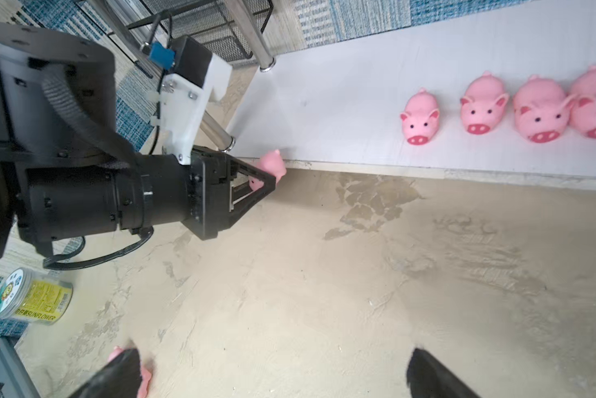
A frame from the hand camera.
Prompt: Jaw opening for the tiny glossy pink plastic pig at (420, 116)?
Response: 35 mm

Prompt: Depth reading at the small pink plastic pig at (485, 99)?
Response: 231 mm

